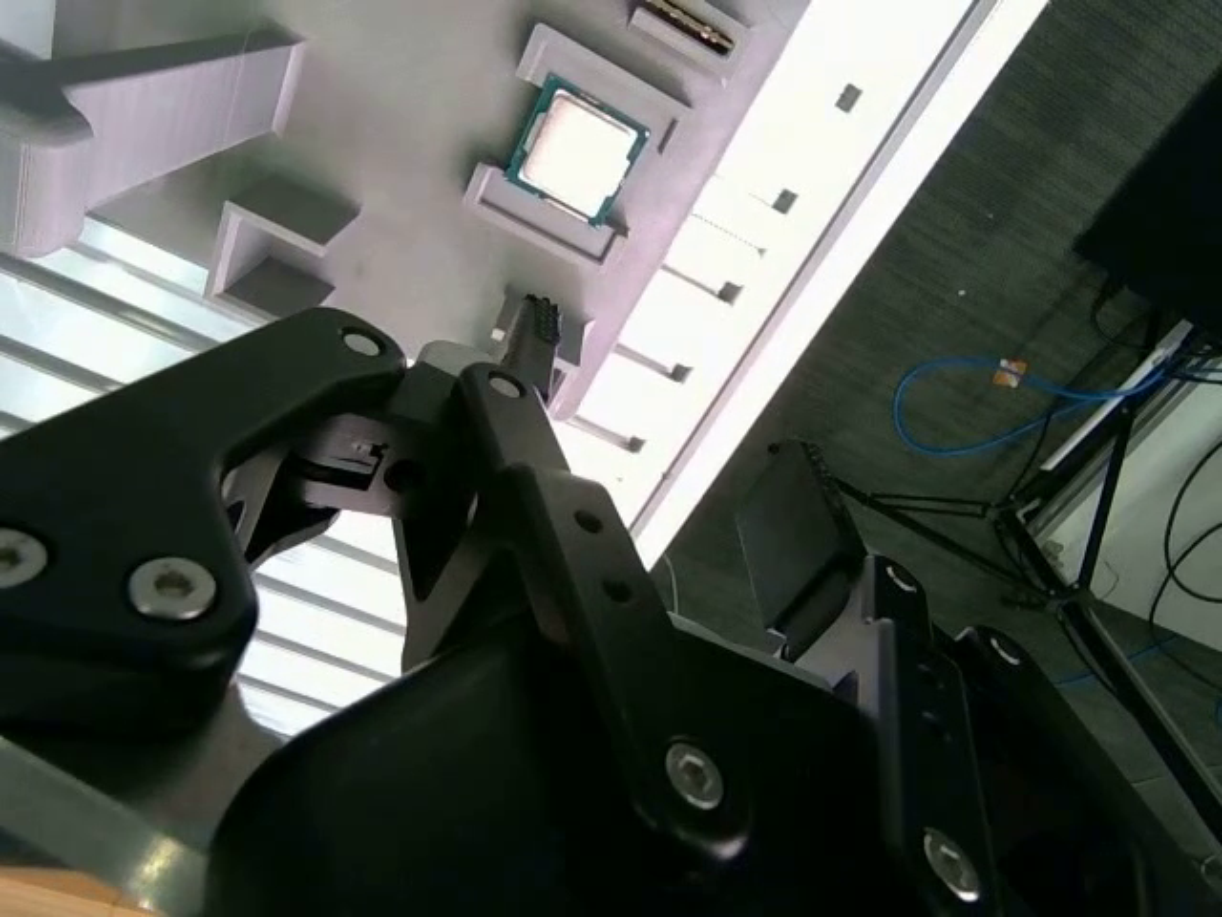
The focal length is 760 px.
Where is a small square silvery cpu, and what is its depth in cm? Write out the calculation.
Location: (579, 148)
Edges: (527, 125), (624, 178)
Span in pixels = sqrt((624 - 527)**2 + (178 - 125)**2) = 111 px
True span ~ 3.7 cm
Depth = focal length * true span / span in pixels = 760 * 3.7 / 111 = 25.3 cm
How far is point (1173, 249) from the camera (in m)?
1.007
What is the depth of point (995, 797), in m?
0.098
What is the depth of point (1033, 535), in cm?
125.3
